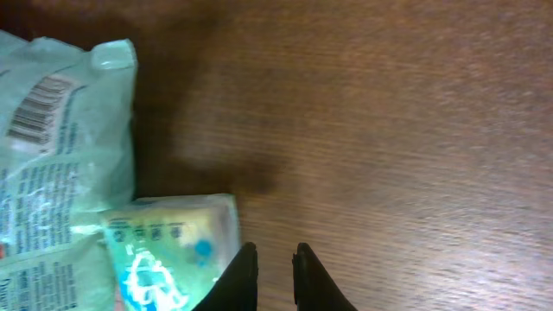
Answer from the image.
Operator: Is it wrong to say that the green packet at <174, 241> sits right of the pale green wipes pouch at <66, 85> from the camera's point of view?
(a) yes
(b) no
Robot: b
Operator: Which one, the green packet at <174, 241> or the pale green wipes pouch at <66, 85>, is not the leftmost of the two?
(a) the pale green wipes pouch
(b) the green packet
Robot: b
